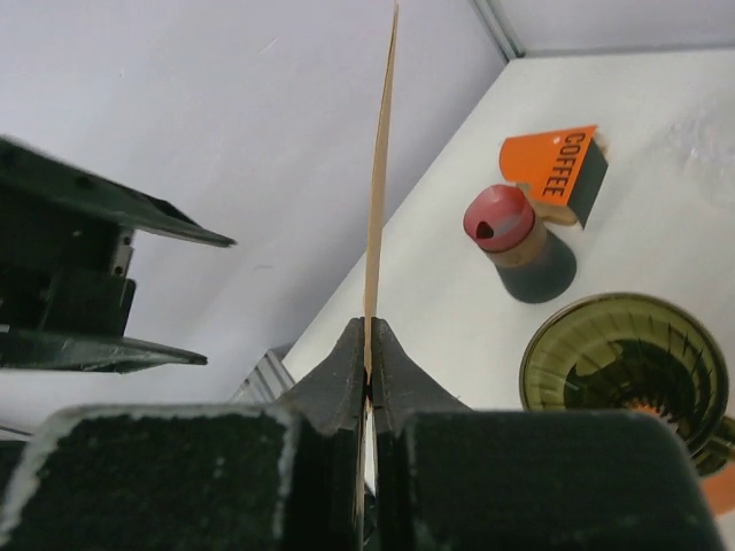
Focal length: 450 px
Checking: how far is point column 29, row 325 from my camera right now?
Looks like 0.255 m.

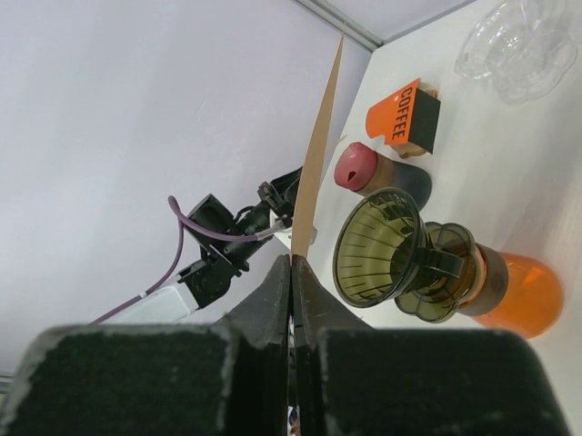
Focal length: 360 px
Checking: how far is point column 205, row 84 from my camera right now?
Looks like 0.795 m.

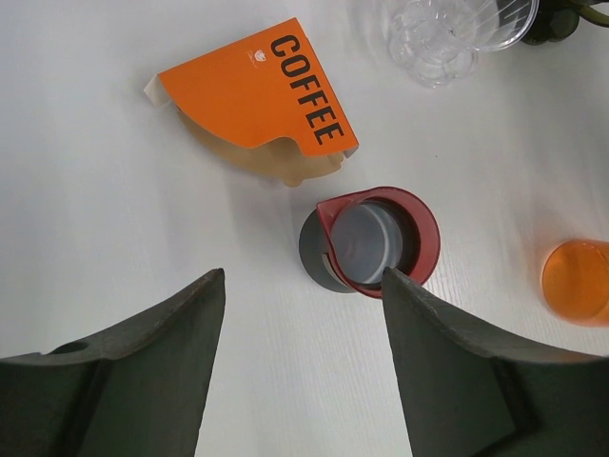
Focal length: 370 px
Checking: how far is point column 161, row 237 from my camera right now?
Looks like 0.338 m.

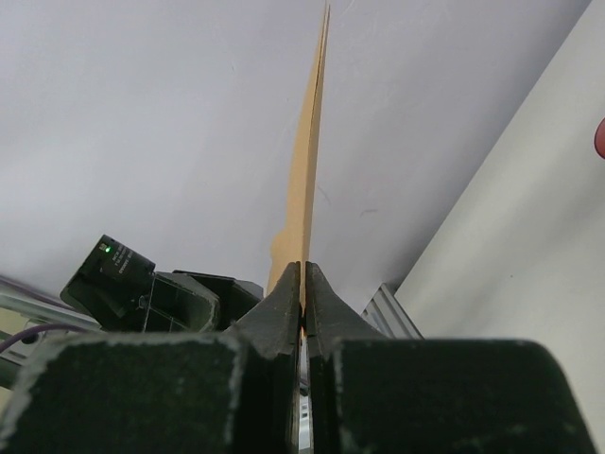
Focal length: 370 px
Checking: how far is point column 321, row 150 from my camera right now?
Looks like 0.653 m.

